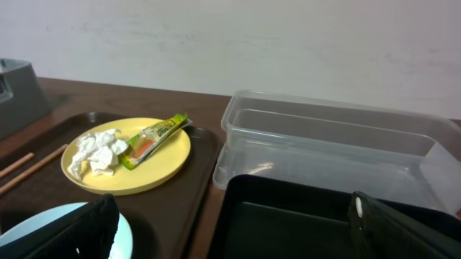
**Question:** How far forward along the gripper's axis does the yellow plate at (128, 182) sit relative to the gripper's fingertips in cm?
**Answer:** 18.7

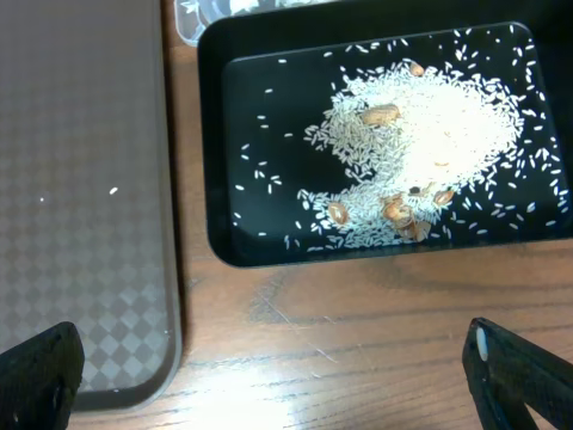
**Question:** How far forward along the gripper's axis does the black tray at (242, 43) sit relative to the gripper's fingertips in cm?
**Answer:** 26.5

